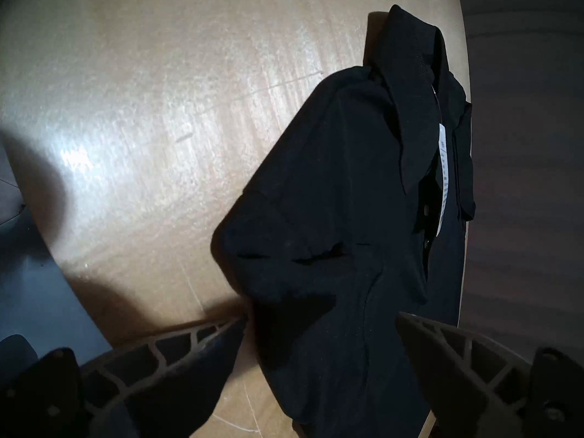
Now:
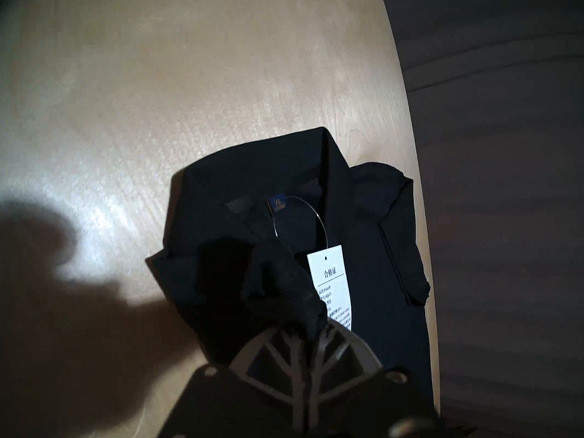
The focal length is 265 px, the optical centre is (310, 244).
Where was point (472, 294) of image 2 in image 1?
[480, 244]
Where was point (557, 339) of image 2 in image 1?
[556, 292]
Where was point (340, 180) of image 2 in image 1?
[444, 75]
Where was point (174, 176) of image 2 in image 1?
[368, 17]
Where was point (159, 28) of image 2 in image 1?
out of view
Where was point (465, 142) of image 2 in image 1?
[490, 95]
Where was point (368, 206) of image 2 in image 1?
[450, 110]
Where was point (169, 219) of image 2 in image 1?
[366, 49]
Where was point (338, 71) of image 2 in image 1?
out of view
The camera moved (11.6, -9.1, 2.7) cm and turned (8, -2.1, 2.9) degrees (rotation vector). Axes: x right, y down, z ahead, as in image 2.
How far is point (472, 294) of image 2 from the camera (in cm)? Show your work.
Match in image 1: (480, 244)
Lens distortion: too large to triangulate
Estimated depth ≈ 100.7 cm
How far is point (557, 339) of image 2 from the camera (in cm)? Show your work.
Match in image 1: (556, 292)
Lens distortion: too large to triangulate
Estimated depth ≈ 82.5 cm
